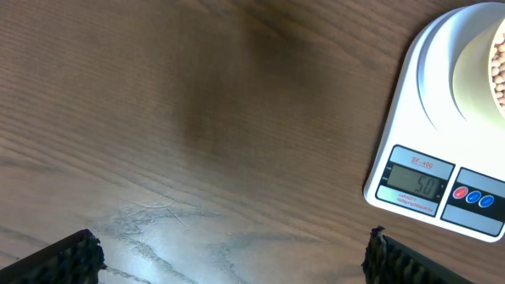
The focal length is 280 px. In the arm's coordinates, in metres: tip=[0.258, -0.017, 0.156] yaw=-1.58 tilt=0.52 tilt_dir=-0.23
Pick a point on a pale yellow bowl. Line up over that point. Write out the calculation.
Pale yellow bowl: at (475, 98)
Going straight down, the gripper lands at: (211, 197)
Error right in the picture ≈ 0.215 m
Error up in the picture ≈ 0.088 m
Picture right, in the arm's axes = (cos(yaw), sin(yaw)) = (cos(-1.58), sin(-1.58)) = (-0.009, -1.000)
Picture up, in the arm's axes = (-sin(yaw), cos(yaw)) = (1.000, -0.009)
Move = error right × picture right + error up × picture up = 0.215 × (-0.009, -1.000) + 0.088 × (1.000, -0.009) = (0.086, -0.216) m
New position = tip + move = (0.258, -0.017) + (0.086, -0.216) = (0.344, -0.233) m
Length of the move = √(0.086² + (-0.216)²) = 0.232 m
Already lined up (within 0.02 m)? 0.232 ≥ 0.02, so no
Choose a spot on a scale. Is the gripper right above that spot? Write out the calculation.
Scale: at (435, 178)
Going straight down, the gripper lands at: (211, 197)
Error right in the picture ≈ 0.215 m
Error up in the picture ≈ 0.019 m
Picture right, in the arm's axes = (cos(yaw), sin(yaw)) = (cos(-1.58), sin(-1.58)) = (-0.009, -1.000)
Picture up, in the arm's axes = (-sin(yaw), cos(yaw)) = (1.000, -0.009)
Move = error right × picture right + error up × picture up = 0.215 × (-0.009, -1.000) + 0.019 × (1.000, -0.009) = (0.017, -0.215) m
New position = tip + move = (0.258, -0.017) + (0.017, -0.215) = (0.275, -0.232) m
Length of the move = √(0.017² + (-0.215)²) = 0.216 m
Lined up (within 0.02 m)? 0.216 ≥ 0.02, so no
